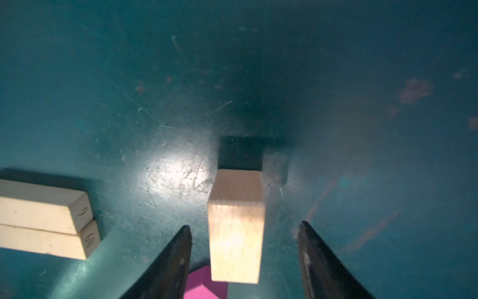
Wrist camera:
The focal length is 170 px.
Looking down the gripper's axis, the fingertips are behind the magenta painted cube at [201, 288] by 8 mm.
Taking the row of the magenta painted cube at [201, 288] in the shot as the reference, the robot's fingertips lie above it.
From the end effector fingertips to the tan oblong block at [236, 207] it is 21 mm.
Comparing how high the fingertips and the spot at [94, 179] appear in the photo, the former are lower.
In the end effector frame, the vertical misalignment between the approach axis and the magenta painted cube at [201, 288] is 73 mm down.
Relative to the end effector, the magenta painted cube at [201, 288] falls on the left.
